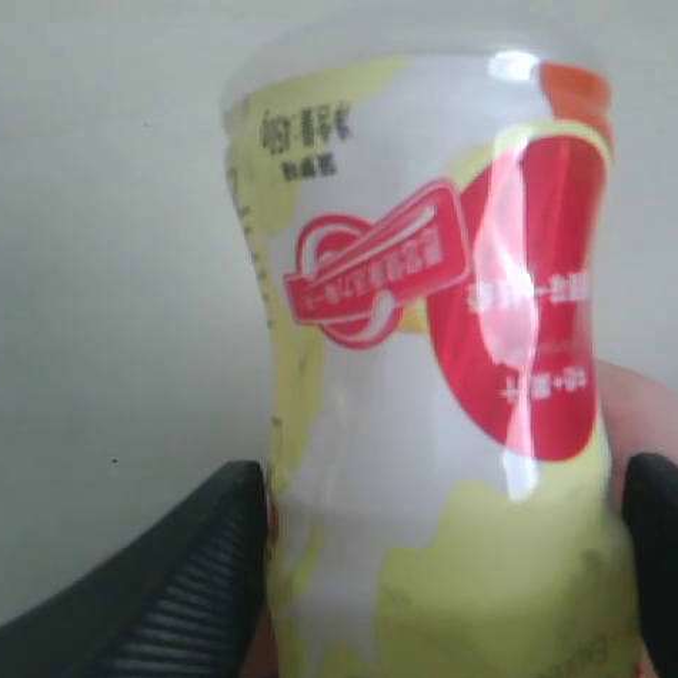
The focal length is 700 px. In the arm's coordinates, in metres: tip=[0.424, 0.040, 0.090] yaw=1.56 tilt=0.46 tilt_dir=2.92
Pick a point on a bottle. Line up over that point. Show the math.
Bottle: pixel (420, 153)
Spot straight below the gripper: (444, 512)
Error right in the image ≈ -0.010 m
Error up in the image ≈ 0.050 m
Image right, in the arm's axes = (cos(yaw), sin(yaw)) = (cos(1.56), sin(1.56)) = (0.011, 1.000)
Image up, in the arm's axes = (-sin(yaw), cos(yaw)) = (-1.000, 0.011)
Move = error right * image right + error up * image up = -0.010 * (0.011, 1.000) + 0.050 * (-1.000, 0.011) = (-0.050, -0.009) m
Goal = tip + move = (0.424, 0.040) + (-0.050, -0.009) = (0.374, 0.031) m
Length of the move = sqrt((-0.050)^2 + (-0.009)^2) = 0.051 m
Lined up before the move (within 0.02 m)? 0.051 >= 0.02, so no
